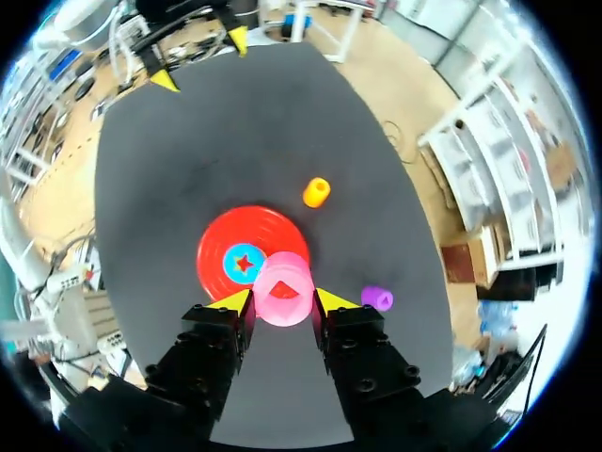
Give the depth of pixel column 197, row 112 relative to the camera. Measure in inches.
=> 13.5 inches
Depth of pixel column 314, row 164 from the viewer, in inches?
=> 13.4 inches
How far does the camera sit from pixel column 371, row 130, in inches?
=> 14.4 inches
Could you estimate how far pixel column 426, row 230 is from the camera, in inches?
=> 13.3 inches
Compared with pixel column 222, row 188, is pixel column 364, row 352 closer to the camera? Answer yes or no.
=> yes
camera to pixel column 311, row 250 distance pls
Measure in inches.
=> 12.3 inches
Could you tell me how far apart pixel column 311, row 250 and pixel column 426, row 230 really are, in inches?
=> 9.7 inches
